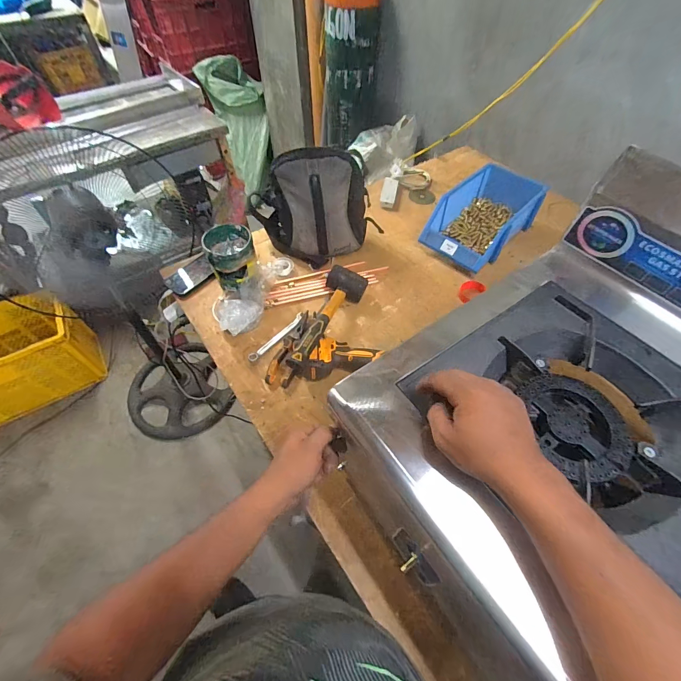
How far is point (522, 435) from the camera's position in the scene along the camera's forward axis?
29.5 centimetres

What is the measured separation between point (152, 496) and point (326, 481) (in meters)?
1.15

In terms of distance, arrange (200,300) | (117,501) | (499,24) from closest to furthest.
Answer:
(200,300)
(499,24)
(117,501)

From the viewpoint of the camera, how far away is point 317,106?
71.44 inches

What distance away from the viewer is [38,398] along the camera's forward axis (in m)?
1.54

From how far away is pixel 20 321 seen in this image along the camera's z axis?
160.5 cm

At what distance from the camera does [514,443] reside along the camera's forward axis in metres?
0.29

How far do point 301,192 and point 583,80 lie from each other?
0.84 m

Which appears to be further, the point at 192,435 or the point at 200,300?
the point at 192,435

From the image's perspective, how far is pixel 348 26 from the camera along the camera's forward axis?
1293 mm

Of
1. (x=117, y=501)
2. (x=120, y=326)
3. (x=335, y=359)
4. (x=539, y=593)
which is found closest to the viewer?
(x=539, y=593)

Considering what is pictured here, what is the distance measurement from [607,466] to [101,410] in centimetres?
181.6

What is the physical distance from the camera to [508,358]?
1.434 feet

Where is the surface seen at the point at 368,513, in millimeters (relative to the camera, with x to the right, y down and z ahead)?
(49, 294, 586)

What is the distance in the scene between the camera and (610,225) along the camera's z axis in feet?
1.51

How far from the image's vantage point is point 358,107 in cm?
150.6

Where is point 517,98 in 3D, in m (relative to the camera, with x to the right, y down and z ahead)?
(0.562, -0.766, 1.075)

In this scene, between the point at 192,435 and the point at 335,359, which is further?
the point at 192,435

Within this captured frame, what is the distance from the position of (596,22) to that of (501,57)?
0.813 ft

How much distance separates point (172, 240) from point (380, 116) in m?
1.24

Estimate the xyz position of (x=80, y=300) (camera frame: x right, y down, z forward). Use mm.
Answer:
(-1191, -183, 1615)

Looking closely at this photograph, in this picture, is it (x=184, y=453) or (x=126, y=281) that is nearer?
(x=184, y=453)

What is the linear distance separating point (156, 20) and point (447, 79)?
1.75m
